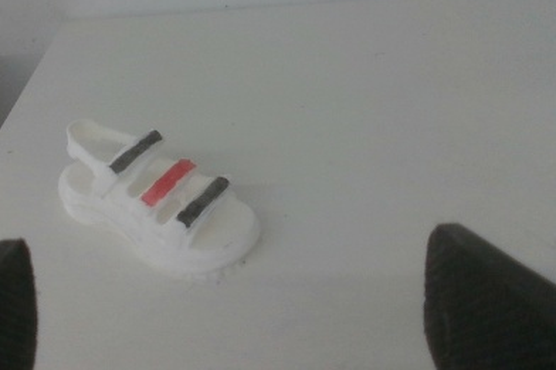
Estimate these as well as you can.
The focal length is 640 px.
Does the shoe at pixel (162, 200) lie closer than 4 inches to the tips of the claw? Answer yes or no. No
